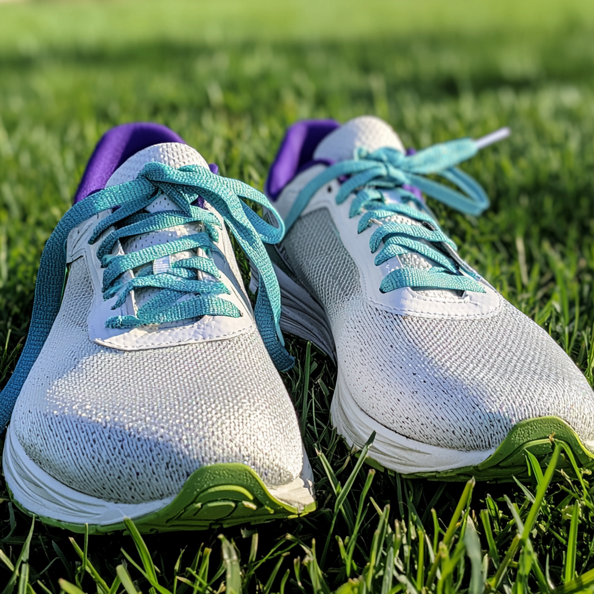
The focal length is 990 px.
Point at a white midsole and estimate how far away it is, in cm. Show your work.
Pixel: (95, 508)
Edge pixels: (7, 484), (314, 498)
Span in pixels = sqrt((314 - 7)**2 + (498 - 484)**2) = 307 px
Physical span ~ 10.4 cm
Distance = focal length * physical span / span in pixels = 990 * 10.4 / 307 = 33.5 cm
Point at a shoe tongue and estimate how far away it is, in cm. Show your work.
Pixel: (159, 205)
Edge pixels: (163, 142), (163, 326)
Span in pixels = 326 - 142 = 184 px
Physical span ~ 7.6 cm
Distance = focal length * physical span / span in pixels = 990 * 7.6 / 184 = 40.9 cm
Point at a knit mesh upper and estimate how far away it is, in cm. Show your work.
Pixel: (152, 410)
Edge pixels: (19, 396), (297, 427)
Span in pixels = sqrt((297 - 19)**2 + (427 - 396)**2) = 280 px
Physical span ~ 9.6 cm
Distance = focal length * physical span / span in pixels = 990 * 9.6 / 280 = 33.9 cm
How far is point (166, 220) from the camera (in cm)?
40.3
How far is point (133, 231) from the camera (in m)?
0.402
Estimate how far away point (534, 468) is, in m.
0.347
